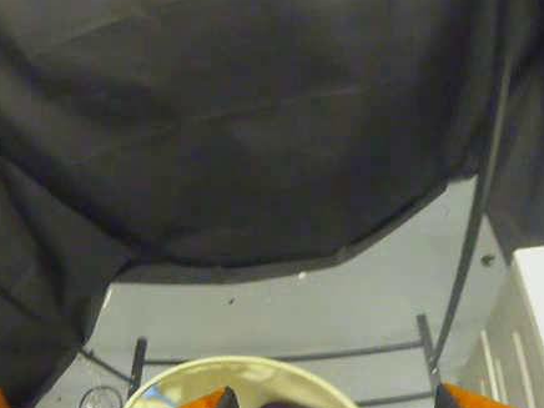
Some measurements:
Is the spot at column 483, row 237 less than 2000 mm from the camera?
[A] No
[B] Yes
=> [B] Yes
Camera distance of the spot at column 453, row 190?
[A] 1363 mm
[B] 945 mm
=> [A] 1363 mm
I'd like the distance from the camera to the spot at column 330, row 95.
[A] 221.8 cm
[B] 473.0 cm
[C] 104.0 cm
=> [C] 104.0 cm
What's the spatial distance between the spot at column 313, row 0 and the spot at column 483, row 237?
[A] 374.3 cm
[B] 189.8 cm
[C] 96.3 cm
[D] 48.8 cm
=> [C] 96.3 cm
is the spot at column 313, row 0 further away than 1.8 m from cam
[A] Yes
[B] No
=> [B] No
